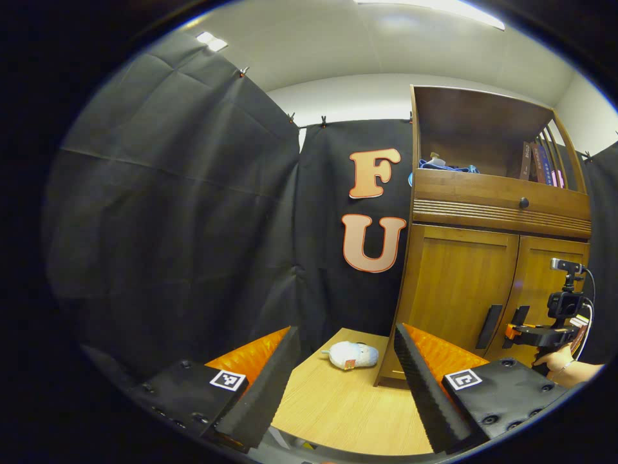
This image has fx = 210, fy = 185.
what's the real distance the spot at (228, 127) to the spot at (207, 224)
Answer in a sentence.
Between the spot at (228, 127) and the spot at (207, 224), the distance is 17.9 inches.
Which has the lower depth value, the spot at (207, 224) or the spot at (291, 115)? Answer in a sentence.
Checking the spot at (207, 224) against the spot at (291, 115), the one with less depth is the spot at (207, 224).
camera to the spot at (382, 214) distance pls
Answer in a sentence.
The distance between the camera and the spot at (382, 214) comes out to 38.3 inches.
Assess if the spot at (399, 136) is at a larger distance from the camera than the spot at (228, 127).
Yes.
The spot at (179, 302) closer than 12 inches to the lens?
No.
Roughly how far is the spot at (291, 115) from the spot at (210, 135) in the actual scene? Answer in a sentence.
The Euclidean distance from the spot at (291, 115) to the spot at (210, 135) measures 34.7 inches.
how far away is the spot at (210, 135) from the camera in this shot
Answer in a sentence.
The spot at (210, 135) has a depth from the camera of 25.5 inches.
